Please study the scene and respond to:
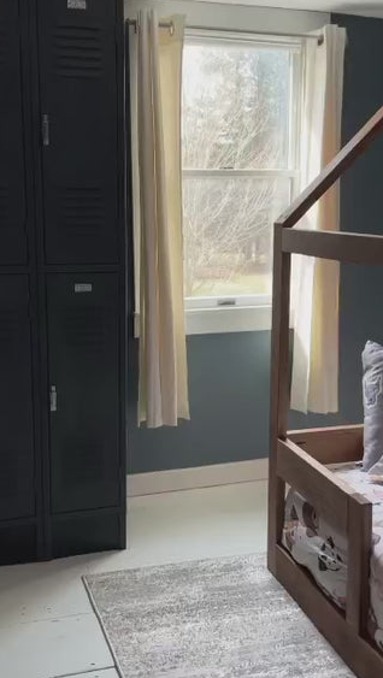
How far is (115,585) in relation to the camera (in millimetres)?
2832

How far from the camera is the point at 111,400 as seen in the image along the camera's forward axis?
9.86 ft

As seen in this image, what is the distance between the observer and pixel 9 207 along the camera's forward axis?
2.78 meters

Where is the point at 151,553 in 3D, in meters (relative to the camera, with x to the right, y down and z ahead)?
(-0.16, 0.82, 3.09)

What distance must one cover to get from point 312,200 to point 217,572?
1371 millimetres

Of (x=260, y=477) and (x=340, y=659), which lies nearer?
(x=340, y=659)

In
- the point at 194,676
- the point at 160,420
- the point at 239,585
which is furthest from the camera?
the point at 160,420

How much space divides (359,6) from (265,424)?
189 cm

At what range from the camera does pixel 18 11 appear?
2688mm

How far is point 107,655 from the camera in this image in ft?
7.95

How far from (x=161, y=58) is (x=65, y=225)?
0.89 metres

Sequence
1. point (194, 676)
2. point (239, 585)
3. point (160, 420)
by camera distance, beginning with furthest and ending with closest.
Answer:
1. point (160, 420)
2. point (239, 585)
3. point (194, 676)

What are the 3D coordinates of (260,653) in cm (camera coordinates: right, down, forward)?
(21, 95, 242)

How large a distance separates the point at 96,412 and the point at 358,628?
123 cm

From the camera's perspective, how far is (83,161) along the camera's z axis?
2839 millimetres

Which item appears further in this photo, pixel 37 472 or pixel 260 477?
pixel 260 477

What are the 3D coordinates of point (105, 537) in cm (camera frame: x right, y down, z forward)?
(-33, 77, 312)

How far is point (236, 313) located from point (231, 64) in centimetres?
109

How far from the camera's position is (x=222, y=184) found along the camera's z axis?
358cm

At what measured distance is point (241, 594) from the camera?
277 centimetres

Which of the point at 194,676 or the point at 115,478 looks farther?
the point at 115,478

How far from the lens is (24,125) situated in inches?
109

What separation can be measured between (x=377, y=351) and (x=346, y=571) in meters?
0.87
